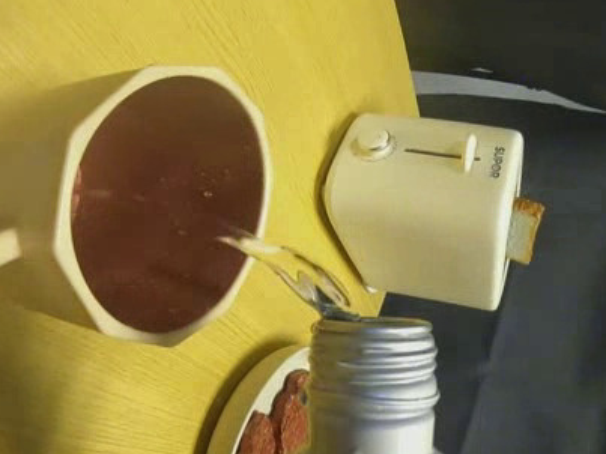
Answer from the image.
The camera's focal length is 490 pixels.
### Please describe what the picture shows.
The picture, which appears turned on its side, shows clear liquid flowing from a threaded bottle neck into a cream mug on a yellow wooden table, with a toaster and a plate of reddish-brown food nearby.

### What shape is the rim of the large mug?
The rim of the mug is polygonal, with several straight sides and corners.

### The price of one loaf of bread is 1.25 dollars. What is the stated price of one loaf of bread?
1.25 dollars

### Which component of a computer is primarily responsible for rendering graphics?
The graphics processing unit (GPU)

### Depth to point <248, 223>, please. Use a full sentence.
Looking through the camera, point <248, 223> is about 17 centimetres away.

### what is distance of the white plate @ <223, 444> to the camera
Use a full sentence.
The camera is separated from the white plate @ <223, 444> by 30 centimetres.

### Tell me how far into the scene the small cream toaster @ <429, 208> sits, measured from the camera. Use a full sentence.
The small cream toaster @ <429, 208> lies at roughly 39 centimetres from the camera.

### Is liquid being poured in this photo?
Yes, it is.

